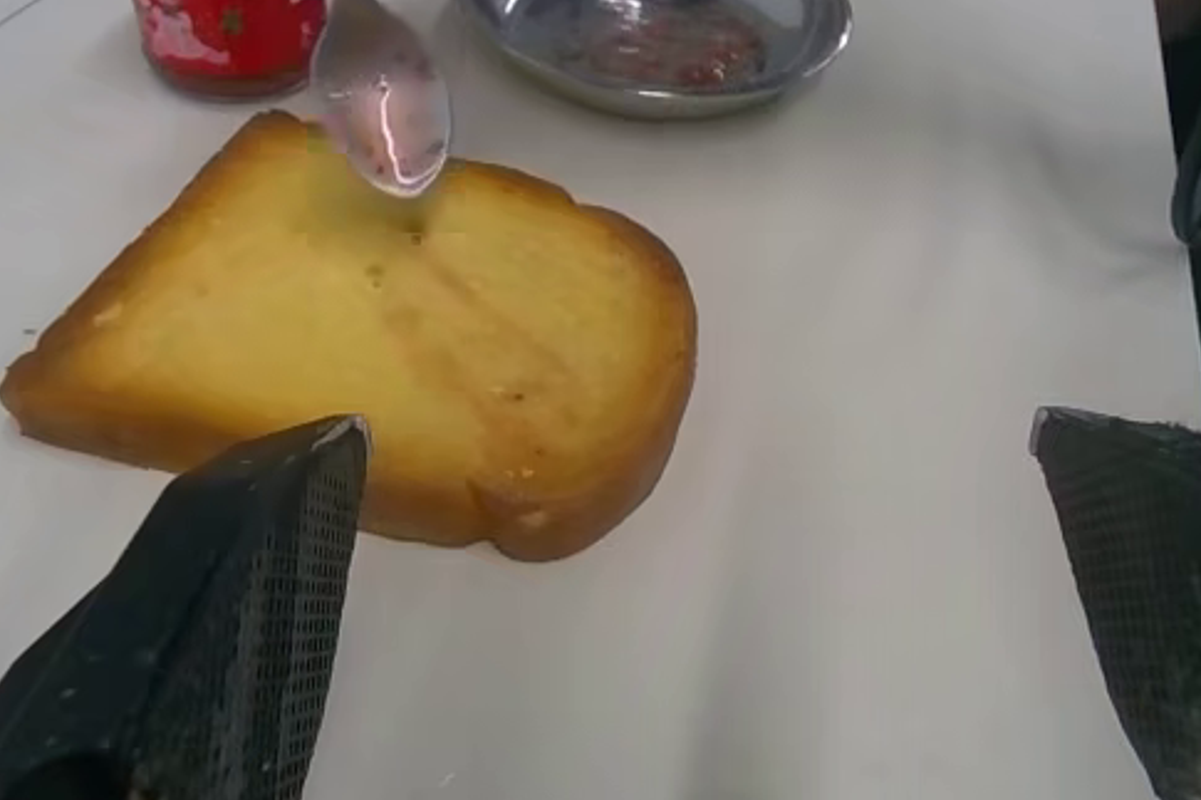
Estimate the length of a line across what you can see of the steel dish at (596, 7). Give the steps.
True size ≈ 13.5 cm
Edge pixels: (456, 7), (848, 7)
Apparent size = 848 - 456 = 392 px
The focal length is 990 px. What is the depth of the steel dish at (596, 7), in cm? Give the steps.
Distance from the camera = focal length · true size / apparent size = 990 · 13.5 / 392 = 34.1 cm
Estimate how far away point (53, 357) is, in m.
0.212
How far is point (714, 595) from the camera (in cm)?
21.2
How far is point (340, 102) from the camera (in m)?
0.236
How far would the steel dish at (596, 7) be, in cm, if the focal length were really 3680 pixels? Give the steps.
Distance from the camera = focal length · true size / apparent size = 3680 · 13.5 / 392 = 126.7 cm
